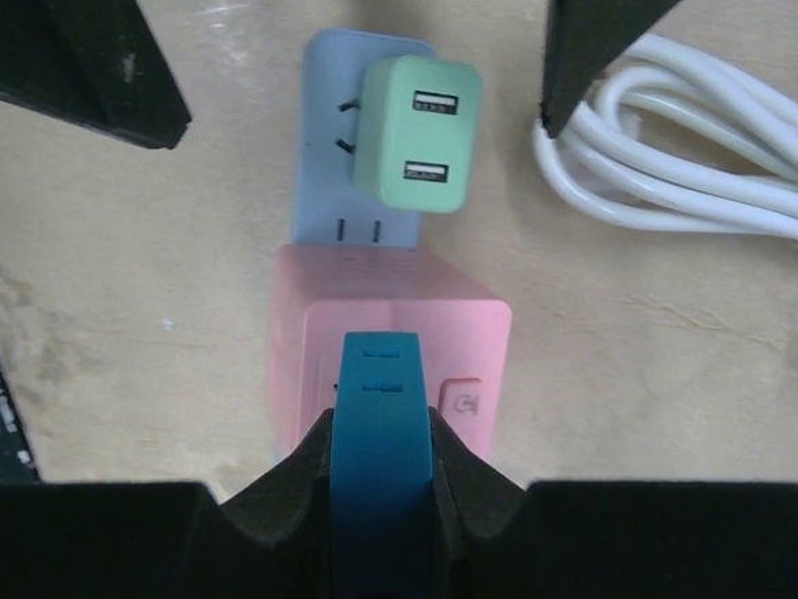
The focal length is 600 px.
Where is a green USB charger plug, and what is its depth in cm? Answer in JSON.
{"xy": [420, 89], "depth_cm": 15.2}
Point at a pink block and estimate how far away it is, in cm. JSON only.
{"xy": [347, 290], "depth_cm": 15.3}
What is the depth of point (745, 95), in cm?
17.1
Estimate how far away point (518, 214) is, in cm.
22.6
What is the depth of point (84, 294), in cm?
27.0
